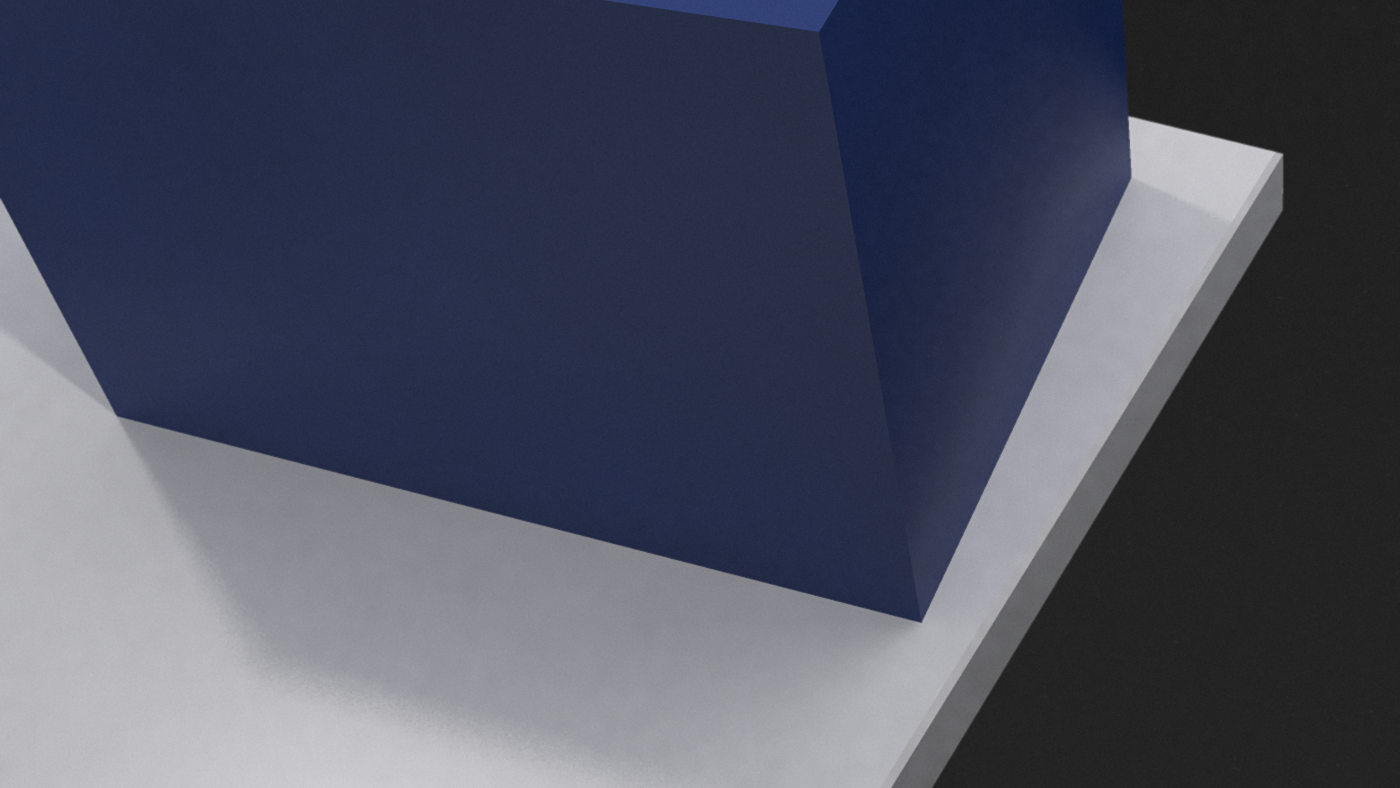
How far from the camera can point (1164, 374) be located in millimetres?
741

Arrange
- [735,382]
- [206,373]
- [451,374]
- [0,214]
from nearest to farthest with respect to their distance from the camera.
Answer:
[735,382], [451,374], [206,373], [0,214]

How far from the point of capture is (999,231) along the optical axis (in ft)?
2.177

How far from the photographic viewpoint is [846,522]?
0.650 metres

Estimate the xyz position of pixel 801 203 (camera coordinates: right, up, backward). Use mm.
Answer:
(25, 47, -559)

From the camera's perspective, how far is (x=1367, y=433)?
1.837m

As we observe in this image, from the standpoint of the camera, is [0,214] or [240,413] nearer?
[240,413]

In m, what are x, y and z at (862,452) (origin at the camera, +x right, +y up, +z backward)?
(0.044, -0.016, -0.623)

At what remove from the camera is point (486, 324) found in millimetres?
655

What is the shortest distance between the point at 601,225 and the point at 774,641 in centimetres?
14.9

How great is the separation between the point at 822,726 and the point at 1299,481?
48.99 inches

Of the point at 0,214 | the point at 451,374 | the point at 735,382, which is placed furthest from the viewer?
the point at 0,214

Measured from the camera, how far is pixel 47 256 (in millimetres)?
734

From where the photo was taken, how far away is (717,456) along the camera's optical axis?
65.4 centimetres

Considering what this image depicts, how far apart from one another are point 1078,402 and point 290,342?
24.7 centimetres

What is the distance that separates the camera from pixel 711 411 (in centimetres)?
63.9

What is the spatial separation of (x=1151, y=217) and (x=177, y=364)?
32.8 centimetres

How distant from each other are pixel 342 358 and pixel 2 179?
12.1cm

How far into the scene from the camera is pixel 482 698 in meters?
0.681

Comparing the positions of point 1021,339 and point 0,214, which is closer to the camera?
point 1021,339

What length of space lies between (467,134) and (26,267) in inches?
12.83

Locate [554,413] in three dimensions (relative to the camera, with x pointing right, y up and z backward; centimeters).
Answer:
(-4.3, -0.6, -67.4)

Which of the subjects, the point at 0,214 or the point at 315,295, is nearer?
the point at 315,295
